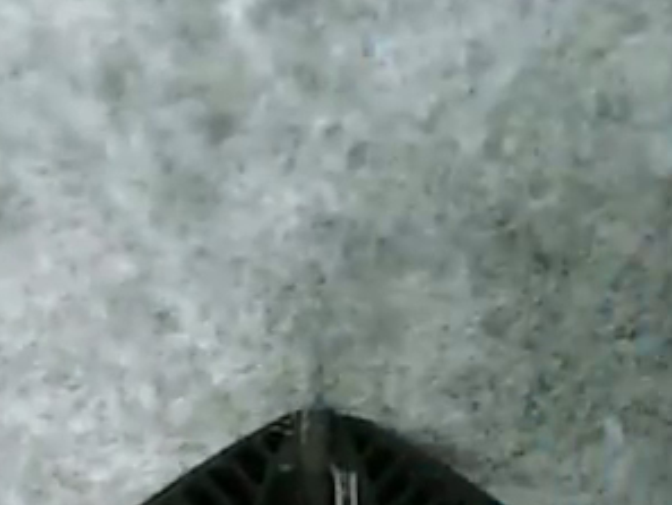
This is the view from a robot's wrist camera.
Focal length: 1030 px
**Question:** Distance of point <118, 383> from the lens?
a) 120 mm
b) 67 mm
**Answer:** a

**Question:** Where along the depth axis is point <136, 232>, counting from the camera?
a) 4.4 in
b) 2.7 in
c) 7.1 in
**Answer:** a

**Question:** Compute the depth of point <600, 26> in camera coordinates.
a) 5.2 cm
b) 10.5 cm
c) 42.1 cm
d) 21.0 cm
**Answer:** b

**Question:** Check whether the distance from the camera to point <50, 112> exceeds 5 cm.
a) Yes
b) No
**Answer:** a

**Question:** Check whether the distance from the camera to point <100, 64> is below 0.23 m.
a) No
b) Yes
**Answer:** b

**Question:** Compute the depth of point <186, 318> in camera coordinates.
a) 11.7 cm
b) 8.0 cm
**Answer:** a

